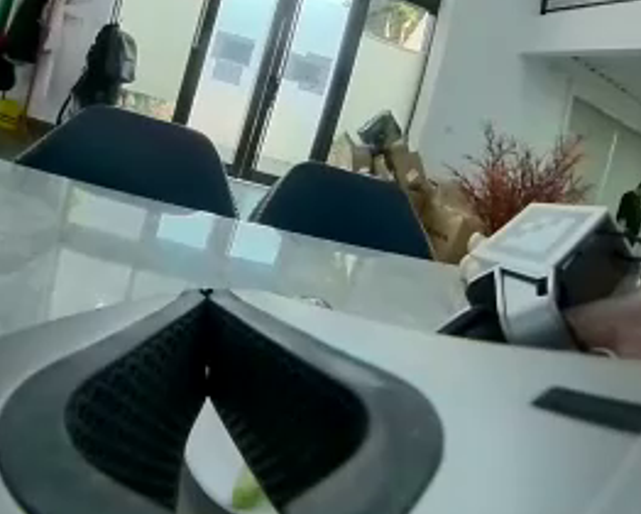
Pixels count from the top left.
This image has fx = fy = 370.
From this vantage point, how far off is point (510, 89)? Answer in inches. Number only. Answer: 165.1
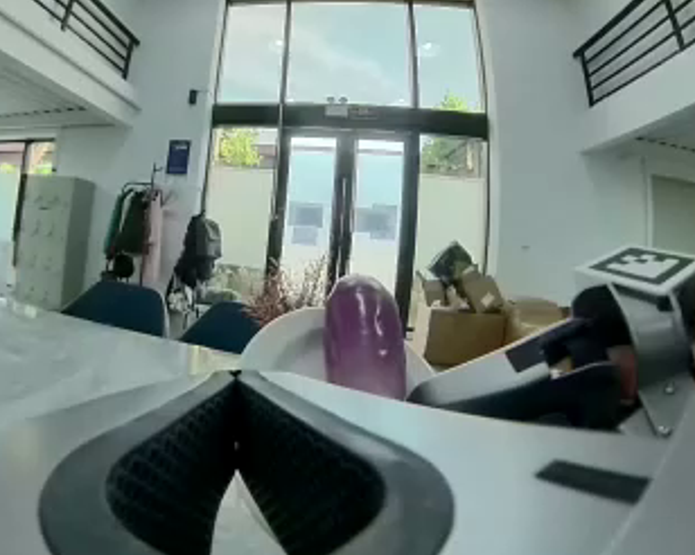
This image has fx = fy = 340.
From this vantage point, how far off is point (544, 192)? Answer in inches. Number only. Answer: 155.7
